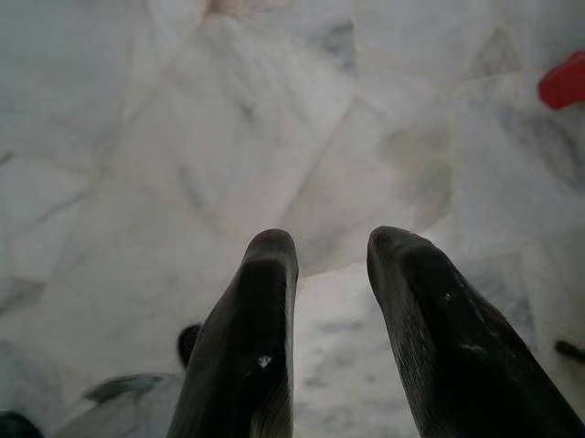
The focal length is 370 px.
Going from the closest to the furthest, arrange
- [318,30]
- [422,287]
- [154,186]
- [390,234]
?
1. [422,287]
2. [390,234]
3. [154,186]
4. [318,30]

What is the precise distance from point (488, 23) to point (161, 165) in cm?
77.9

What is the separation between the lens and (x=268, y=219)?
667 mm

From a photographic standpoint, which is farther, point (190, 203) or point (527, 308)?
point (527, 308)

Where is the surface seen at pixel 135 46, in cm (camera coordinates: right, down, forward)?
(-30.3, -32.5, 70.4)

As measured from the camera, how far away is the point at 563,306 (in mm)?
761

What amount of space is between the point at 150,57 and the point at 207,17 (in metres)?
0.132

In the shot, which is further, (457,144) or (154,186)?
(457,144)

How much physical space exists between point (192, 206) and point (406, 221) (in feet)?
1.284

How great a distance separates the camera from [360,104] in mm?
709

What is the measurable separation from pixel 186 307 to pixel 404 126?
20.64 inches

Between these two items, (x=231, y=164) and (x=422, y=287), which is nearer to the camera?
(x=422, y=287)

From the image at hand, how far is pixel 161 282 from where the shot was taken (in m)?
0.636

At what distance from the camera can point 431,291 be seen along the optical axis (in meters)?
0.065

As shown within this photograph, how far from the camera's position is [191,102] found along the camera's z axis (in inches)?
26.85

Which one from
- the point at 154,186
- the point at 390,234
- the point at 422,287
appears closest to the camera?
the point at 422,287

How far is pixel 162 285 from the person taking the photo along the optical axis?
2.084 ft

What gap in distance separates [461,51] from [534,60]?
18.1cm

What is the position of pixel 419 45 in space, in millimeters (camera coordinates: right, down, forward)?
(262, -358, 772)

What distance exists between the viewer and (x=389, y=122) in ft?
2.332

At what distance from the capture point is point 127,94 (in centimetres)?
68.7

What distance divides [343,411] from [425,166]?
470 millimetres

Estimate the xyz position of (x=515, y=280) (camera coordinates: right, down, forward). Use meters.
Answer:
(0.446, 0.131, 0.740)
